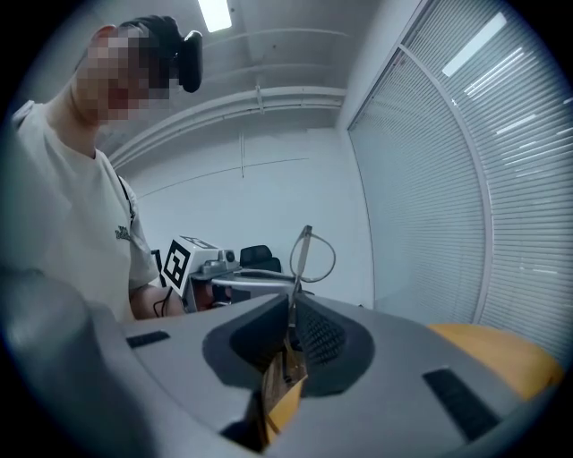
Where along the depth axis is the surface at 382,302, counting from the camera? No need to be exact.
Depth: 1.2 m.
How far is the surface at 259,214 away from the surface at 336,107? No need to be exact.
They're about 1.6 m apart.
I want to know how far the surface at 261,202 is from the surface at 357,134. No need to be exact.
I get 1.3 m.
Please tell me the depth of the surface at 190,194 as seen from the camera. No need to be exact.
About 1.6 m.
